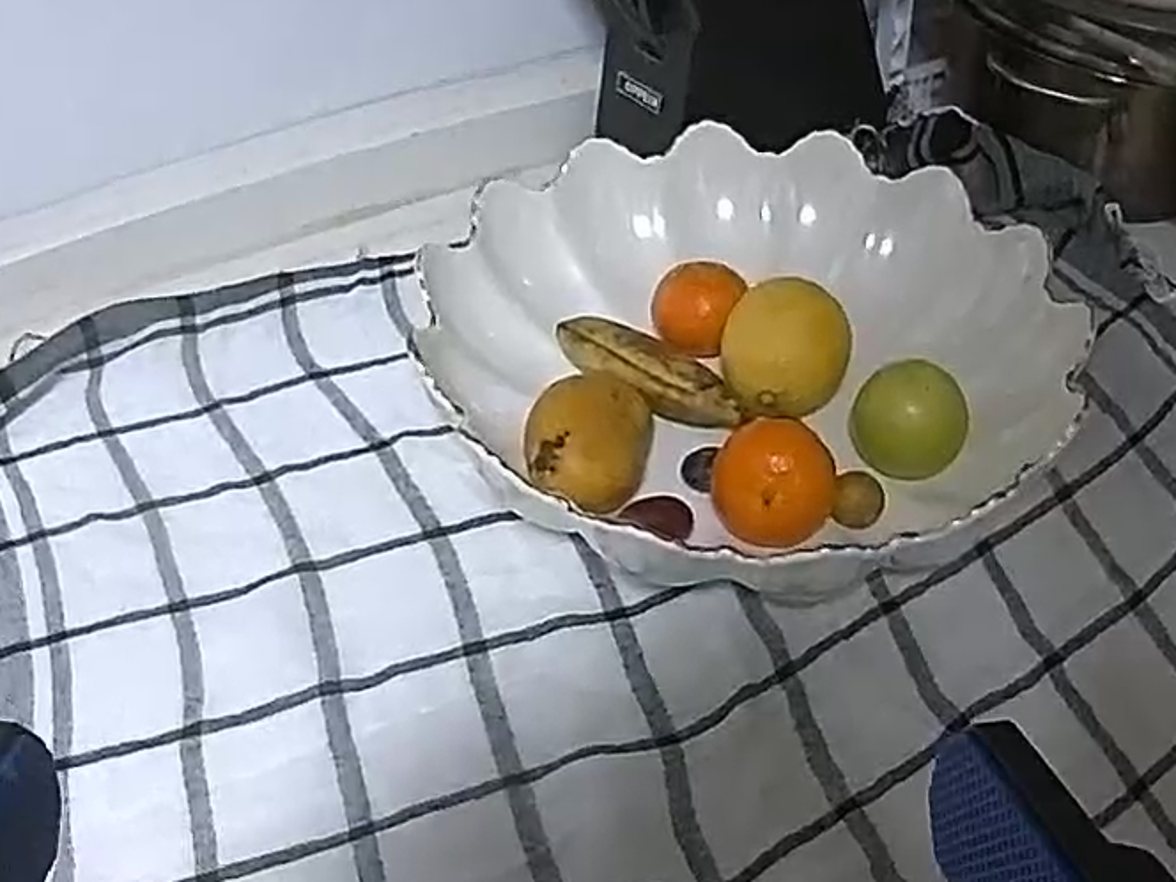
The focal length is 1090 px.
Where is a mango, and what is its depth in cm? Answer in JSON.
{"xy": [588, 440], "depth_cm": 40.7}
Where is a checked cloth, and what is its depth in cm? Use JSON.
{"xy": [420, 817], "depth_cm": 34.8}
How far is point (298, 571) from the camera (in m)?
0.433
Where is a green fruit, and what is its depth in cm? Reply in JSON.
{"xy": [911, 418], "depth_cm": 41.0}
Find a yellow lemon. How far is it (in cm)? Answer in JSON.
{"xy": [787, 342], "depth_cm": 43.6}
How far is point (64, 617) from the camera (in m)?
0.424
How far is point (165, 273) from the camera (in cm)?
60.3
